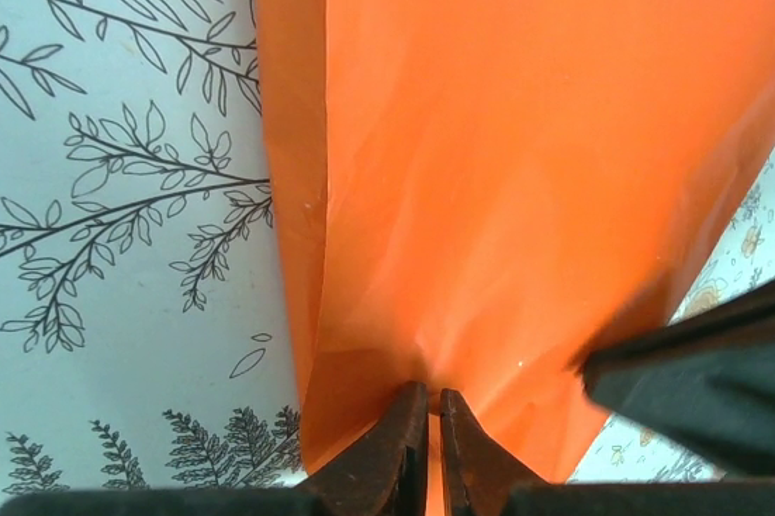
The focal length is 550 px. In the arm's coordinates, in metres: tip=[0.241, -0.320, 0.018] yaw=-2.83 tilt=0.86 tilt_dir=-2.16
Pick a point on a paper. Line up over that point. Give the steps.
Paper: at (545, 200)
Spot straight below the gripper: (422, 391)
Error right in the picture ≈ 0.045 m
Error up in the picture ≈ 0.048 m
Picture right, in the arm's axes = (cos(yaw), sin(yaw)) = (cos(-2.83), sin(-2.83)) = (-0.952, -0.307)
Picture up, in the arm's axes = (-sin(yaw), cos(yaw)) = (0.307, -0.952)
Move = error right * picture right + error up * picture up = 0.045 * (-0.952, -0.307) + 0.048 * (0.307, -0.952) = (-0.028, -0.060) m
Target = tip + move = (0.241, -0.320) + (-0.028, -0.060) = (0.213, -0.380) m
Length of the move = sqrt((-0.028)^2 + (-0.060)^2) = 0.066 m
Lined up before the move (within 0.02 m)? 0.066 >= 0.02, so no
